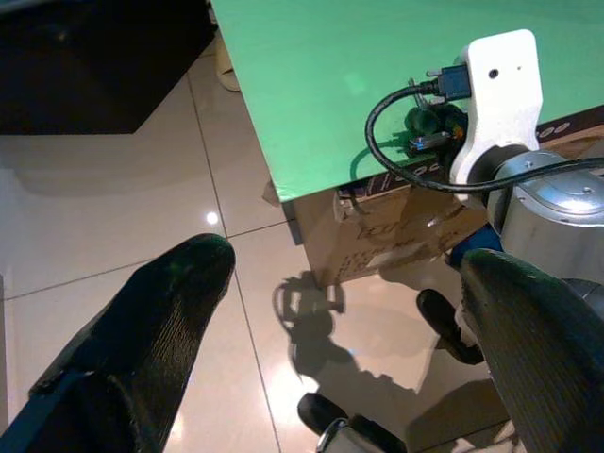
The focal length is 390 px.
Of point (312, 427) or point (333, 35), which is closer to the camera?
point (333, 35)

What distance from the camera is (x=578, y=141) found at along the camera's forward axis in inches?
15.86

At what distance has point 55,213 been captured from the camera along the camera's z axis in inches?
34.21

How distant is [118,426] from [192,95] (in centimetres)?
100.2

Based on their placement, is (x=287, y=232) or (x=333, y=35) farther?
(x=287, y=232)

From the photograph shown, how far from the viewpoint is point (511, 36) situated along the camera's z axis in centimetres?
23.1

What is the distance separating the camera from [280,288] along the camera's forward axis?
2.754ft

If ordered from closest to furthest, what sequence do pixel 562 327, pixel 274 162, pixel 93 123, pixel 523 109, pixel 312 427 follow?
pixel 562 327 < pixel 523 109 < pixel 274 162 < pixel 312 427 < pixel 93 123

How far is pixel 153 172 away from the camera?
90.2 cm

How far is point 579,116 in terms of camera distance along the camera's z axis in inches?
14.29

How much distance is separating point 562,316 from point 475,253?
3.2cm

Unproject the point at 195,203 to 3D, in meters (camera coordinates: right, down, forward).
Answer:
(-0.254, -0.058, 0.886)

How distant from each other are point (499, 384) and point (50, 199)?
1016 millimetres

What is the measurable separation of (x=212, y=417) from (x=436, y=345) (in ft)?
1.57

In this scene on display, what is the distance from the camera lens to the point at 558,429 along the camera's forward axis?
65 millimetres

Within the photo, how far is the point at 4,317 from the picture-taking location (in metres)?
0.81

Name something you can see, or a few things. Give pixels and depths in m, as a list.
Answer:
- cardboard box [396, 237]: 0.577 m

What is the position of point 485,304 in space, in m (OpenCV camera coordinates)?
(0.042, 0.018, 0.091)
